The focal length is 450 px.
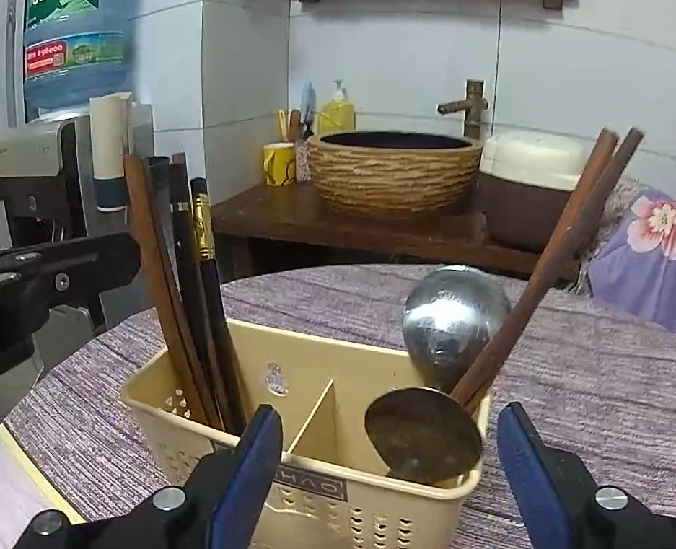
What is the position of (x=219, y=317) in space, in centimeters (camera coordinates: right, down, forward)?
(-5.8, 2.0, 21.1)

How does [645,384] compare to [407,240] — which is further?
[407,240]

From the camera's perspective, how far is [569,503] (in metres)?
0.071

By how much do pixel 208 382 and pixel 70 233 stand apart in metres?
0.797

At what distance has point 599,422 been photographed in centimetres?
32.7

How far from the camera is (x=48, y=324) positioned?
967 millimetres

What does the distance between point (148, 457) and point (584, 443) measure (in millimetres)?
361

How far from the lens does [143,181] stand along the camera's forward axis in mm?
181

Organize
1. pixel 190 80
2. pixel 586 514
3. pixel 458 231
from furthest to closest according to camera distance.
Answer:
1. pixel 190 80
2. pixel 458 231
3. pixel 586 514

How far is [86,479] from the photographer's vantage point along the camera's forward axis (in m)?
0.289

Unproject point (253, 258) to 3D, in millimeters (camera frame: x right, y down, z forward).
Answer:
(-185, -35, 960)

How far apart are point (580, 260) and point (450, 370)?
0.638 meters

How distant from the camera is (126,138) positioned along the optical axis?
2.573 feet

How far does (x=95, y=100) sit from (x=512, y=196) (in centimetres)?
78.8

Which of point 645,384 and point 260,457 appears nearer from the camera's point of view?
point 260,457

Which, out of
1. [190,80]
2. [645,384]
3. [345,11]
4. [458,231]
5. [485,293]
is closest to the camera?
[485,293]

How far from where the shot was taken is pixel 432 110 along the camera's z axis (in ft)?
3.640

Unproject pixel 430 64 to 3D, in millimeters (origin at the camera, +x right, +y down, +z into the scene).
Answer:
(230, -559, 1063)

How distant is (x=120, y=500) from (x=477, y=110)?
104.4 cm

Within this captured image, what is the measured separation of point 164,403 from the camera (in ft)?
0.616

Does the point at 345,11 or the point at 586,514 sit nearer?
the point at 586,514

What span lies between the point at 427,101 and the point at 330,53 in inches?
12.16

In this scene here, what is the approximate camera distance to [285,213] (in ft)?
3.026
